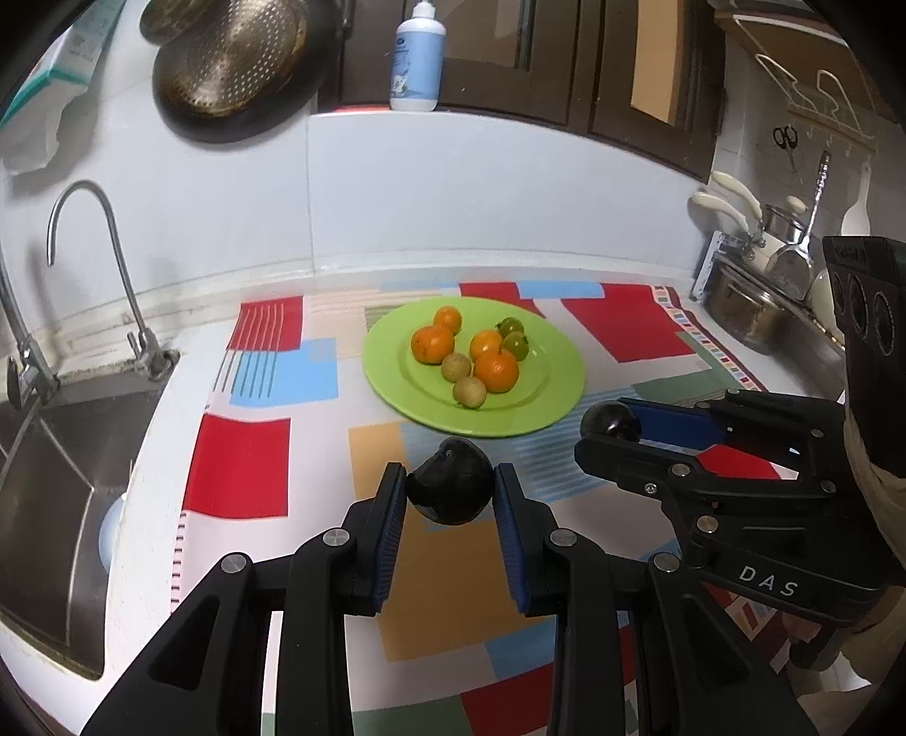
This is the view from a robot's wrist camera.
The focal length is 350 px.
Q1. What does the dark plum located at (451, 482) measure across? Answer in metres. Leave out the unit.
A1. 0.030

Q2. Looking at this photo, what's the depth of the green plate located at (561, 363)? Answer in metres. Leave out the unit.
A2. 0.344

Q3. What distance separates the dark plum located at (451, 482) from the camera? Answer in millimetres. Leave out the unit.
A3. 111

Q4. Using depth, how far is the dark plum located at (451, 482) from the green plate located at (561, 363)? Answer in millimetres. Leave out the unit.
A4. 265

